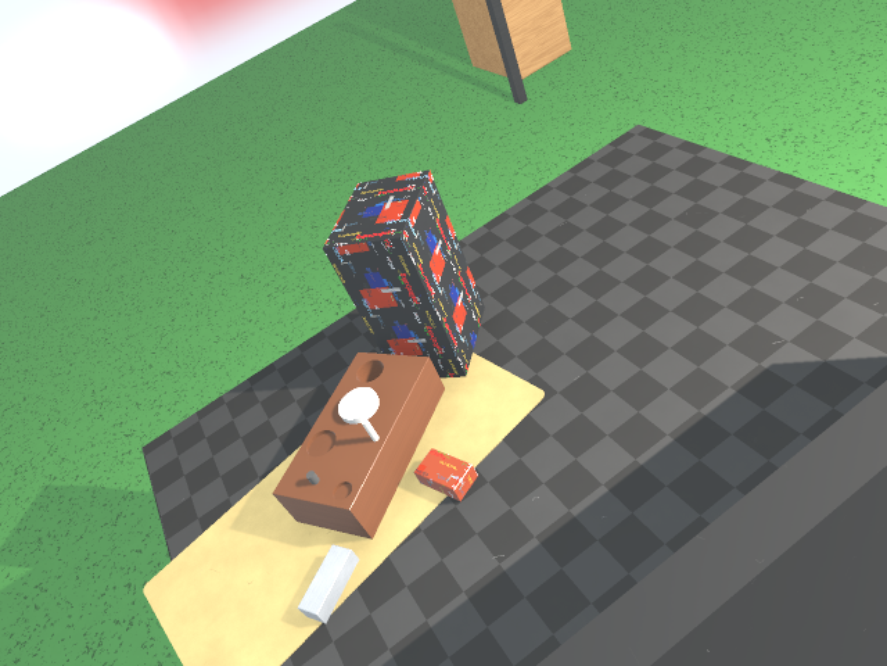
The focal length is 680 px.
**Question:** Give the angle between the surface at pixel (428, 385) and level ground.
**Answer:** About 90 degrees

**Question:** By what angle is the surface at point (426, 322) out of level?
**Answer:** About 90 degrees

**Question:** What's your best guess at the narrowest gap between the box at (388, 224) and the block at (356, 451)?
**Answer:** About 0.6 cm

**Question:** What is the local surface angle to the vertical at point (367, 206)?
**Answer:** About 90 degrees

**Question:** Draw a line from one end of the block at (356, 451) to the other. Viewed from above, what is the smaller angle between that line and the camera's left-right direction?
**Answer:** About 67 degrees

